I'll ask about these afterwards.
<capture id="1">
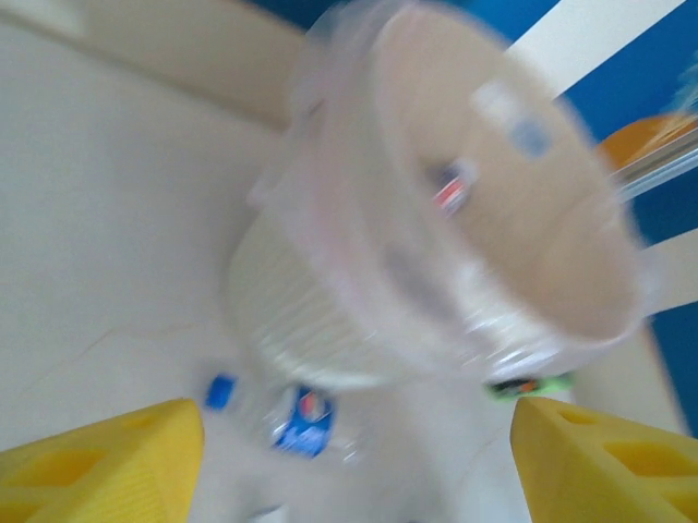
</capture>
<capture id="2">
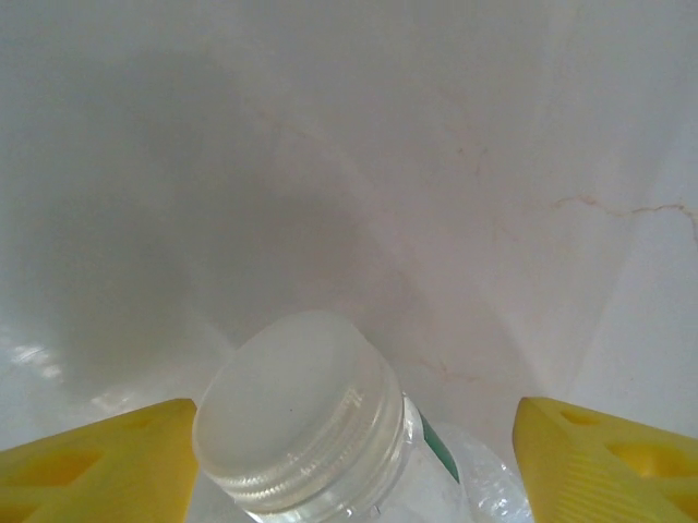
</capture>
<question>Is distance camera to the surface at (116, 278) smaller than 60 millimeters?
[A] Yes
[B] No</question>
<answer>[B]</answer>
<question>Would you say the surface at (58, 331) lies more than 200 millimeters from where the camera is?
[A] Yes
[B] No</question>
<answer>[B]</answer>
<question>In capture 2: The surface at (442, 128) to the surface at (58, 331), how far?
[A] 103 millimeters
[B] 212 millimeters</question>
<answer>[A]</answer>
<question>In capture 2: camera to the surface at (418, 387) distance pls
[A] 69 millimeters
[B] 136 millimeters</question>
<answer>[B]</answer>
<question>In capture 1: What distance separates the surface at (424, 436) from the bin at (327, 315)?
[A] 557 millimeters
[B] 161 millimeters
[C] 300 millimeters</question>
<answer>[C]</answer>
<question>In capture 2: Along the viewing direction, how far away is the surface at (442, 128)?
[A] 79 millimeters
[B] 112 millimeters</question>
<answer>[B]</answer>
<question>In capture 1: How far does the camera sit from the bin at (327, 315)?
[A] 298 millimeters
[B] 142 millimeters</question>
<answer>[A]</answer>
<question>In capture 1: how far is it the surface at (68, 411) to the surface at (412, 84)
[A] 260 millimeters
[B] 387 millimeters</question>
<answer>[B]</answer>
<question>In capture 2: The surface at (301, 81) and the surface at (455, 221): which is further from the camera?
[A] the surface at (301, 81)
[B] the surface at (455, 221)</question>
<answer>[B]</answer>
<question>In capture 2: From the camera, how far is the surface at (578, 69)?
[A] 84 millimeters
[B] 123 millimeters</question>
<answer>[B]</answer>
